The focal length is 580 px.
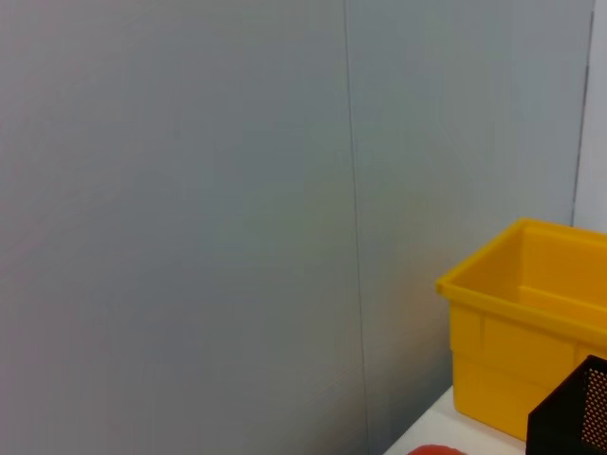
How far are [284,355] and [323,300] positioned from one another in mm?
47

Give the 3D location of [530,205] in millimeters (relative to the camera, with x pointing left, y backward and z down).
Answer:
(-247, -616, -26)

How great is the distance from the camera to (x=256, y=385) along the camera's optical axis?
14.89 inches

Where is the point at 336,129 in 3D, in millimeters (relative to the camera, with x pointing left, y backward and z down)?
(-25, -368, -64)

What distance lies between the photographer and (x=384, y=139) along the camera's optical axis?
406 mm

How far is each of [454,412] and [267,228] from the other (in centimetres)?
22.6

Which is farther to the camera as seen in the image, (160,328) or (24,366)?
(160,328)

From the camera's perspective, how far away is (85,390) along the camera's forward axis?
29.8cm

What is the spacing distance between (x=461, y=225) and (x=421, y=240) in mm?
62

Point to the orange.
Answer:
(436, 449)

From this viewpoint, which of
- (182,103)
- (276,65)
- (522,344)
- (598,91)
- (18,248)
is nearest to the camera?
(18,248)

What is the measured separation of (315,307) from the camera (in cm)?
39.7

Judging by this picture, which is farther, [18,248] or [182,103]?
[182,103]

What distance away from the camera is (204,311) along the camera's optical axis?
33.4cm

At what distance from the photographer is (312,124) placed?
35.3 centimetres

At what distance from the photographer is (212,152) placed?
310 millimetres

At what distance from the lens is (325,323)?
409 millimetres

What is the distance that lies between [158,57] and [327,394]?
0.270 metres
